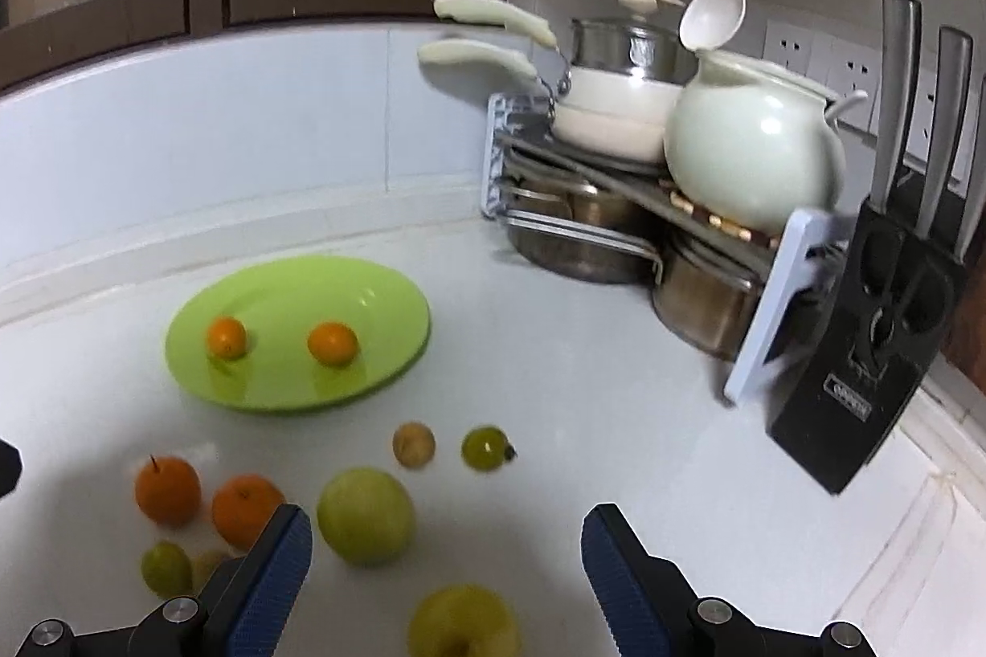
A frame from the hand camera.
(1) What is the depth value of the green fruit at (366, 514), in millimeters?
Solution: Around 225 mm.
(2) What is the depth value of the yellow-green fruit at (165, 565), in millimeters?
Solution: Around 206 mm.
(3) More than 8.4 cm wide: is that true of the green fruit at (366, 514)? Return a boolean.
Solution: False
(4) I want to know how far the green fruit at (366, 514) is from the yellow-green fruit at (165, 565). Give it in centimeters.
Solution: I'd say 10.9 cm.
